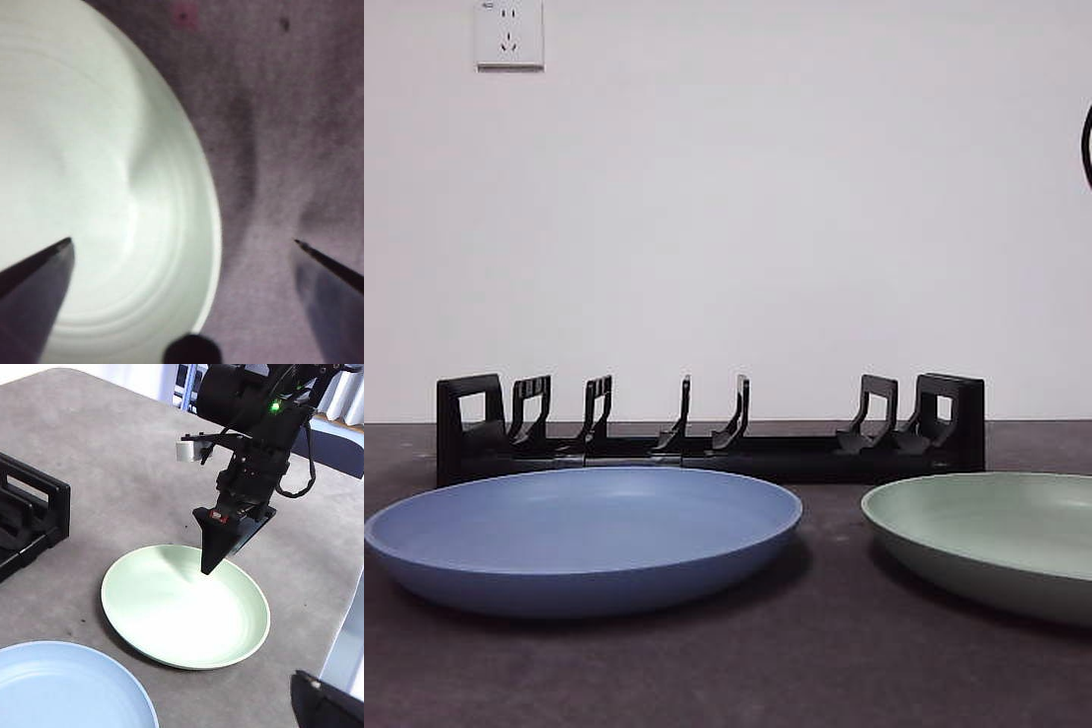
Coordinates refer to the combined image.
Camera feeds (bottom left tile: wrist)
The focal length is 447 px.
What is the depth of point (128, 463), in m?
0.783
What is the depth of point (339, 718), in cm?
10.6
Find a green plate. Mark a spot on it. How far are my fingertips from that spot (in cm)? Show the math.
Where the fingertips would meet: pixel (141, 687), depth ≈ 13.3 cm
Green plate: pixel (164, 617), depth ≈ 52.8 cm
Forward = object depth − fingertip depth = 52.8 − 13.3 = 39.5 cm
Right of the fingertips ≈ 2.7 cm
Down from the fingertips ≈ -0.4 cm
Straight-line distance = √(forward² + right² + down²) = √(39.5² + 2.7² + (-0.4)²) = 39.6 cm
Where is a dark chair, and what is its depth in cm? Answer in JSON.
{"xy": [336, 454], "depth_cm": 163.8}
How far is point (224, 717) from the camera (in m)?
0.446
